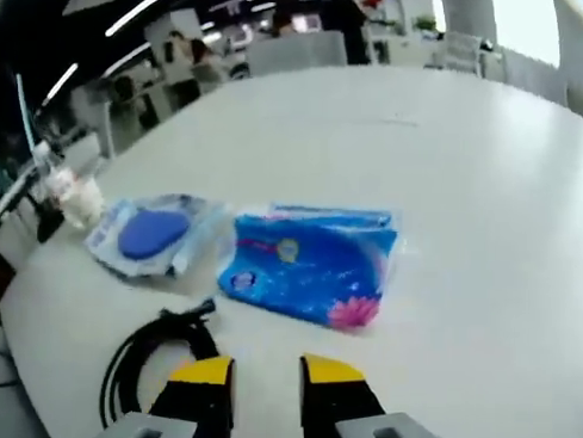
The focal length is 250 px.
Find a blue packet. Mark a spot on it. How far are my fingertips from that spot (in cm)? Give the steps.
Where the fingertips would meet: pixel (280, 347), depth: about 12.8 cm
Blue packet: pixel (311, 269), depth: about 19.0 cm
Forward = object depth - fingertip depth = 19.0 - 12.8 = 6.2 cm
Right of the fingertips: about 2.9 cm
Down from the fingertips: about -3.6 cm
Straight-line distance = sqrt(forward^2 + right^2 + down^2) = sqrt(6.2^2 + 2.9^2 + (-3.6)^2) = 7.7 cm
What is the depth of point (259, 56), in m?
0.925
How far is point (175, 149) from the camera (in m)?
0.495
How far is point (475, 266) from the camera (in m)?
0.148
